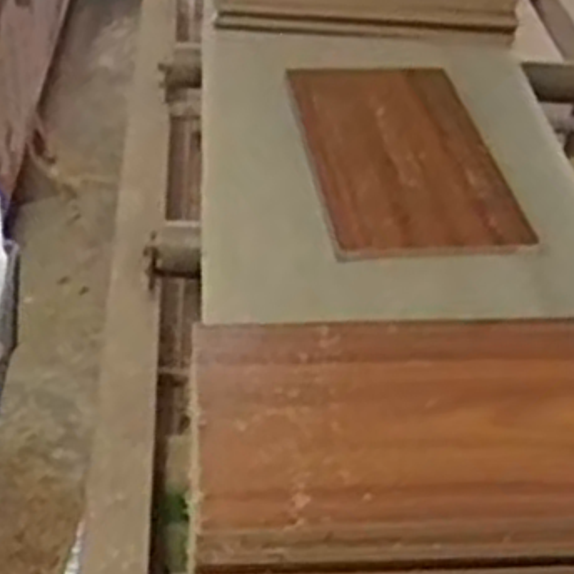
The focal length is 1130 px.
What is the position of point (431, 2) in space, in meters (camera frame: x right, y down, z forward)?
(0.191, -0.377, 1.485)

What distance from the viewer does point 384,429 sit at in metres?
0.702

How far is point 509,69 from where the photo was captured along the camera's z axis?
1.484 meters

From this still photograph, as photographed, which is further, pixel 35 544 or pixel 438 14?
pixel 35 544

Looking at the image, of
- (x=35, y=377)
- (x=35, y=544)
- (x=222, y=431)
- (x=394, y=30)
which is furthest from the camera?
(x=35, y=377)

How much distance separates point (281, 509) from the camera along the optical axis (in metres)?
0.639

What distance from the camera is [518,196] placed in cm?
118.3

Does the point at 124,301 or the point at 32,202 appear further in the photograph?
the point at 32,202

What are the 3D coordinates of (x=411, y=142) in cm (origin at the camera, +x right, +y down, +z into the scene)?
(13.9, -16.2, 125.8)

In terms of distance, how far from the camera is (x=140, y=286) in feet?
3.754

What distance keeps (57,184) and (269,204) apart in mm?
1451

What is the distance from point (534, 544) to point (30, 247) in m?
1.887

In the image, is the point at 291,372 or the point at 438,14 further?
the point at 438,14

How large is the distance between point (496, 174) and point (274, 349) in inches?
20.59

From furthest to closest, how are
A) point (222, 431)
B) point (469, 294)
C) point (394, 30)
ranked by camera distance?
point (394, 30) > point (469, 294) > point (222, 431)

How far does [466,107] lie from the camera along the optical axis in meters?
1.343

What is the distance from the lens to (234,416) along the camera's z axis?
2.311 ft

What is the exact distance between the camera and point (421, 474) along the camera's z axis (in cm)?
67.1

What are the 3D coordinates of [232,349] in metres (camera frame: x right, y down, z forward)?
(-0.037, 0.042, 0.765)

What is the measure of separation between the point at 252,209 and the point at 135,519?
0.391 m

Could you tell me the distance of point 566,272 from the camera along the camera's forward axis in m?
1.078

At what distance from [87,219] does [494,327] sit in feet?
5.705

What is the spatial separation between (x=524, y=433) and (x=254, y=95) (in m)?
0.785
